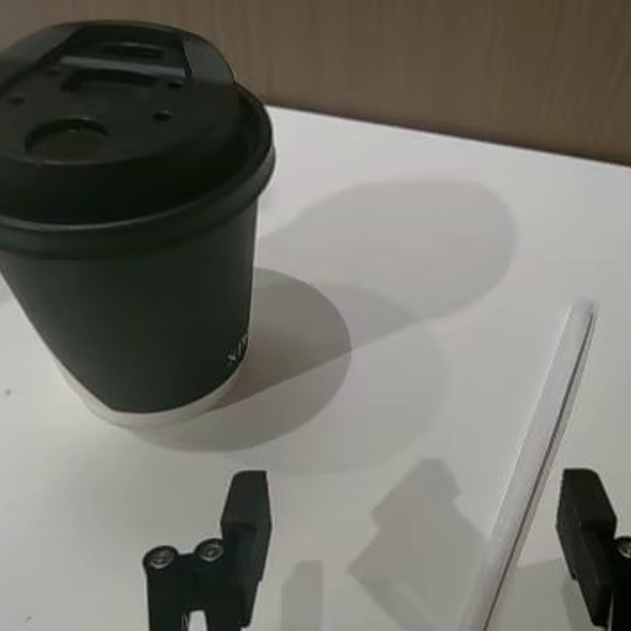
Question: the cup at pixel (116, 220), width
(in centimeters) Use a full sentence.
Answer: The cup at pixel (116, 220) has a width of 8.6cm.

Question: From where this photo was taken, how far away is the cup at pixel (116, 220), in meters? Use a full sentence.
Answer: The distance from the camera to the cup at pixel (116, 220) is 0.166m.

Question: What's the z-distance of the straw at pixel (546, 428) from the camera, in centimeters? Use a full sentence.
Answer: The distance between the lens and the straw at pixel (546, 428) is 25.1cm.

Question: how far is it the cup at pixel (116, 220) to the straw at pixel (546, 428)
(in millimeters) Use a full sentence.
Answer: The distance of the cup at pixel (116, 220) from the straw at pixel (546, 428) is about 161mm.

